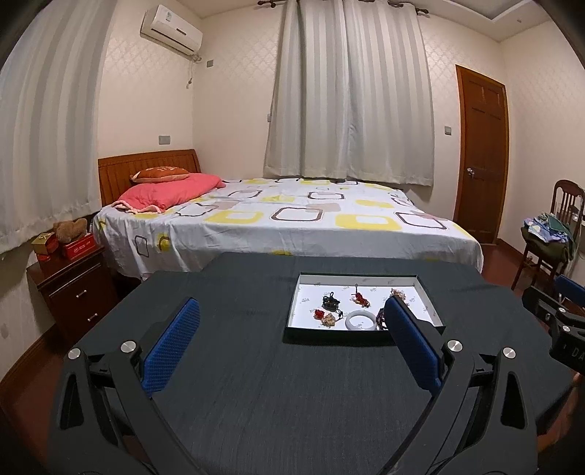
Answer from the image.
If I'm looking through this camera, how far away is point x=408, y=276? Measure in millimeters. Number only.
546
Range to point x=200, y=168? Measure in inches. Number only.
90.1
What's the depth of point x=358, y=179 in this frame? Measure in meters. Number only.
2.036
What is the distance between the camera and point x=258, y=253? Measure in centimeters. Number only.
81.1
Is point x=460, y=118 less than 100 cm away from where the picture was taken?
No.
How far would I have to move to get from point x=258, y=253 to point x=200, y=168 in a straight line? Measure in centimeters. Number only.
191.0
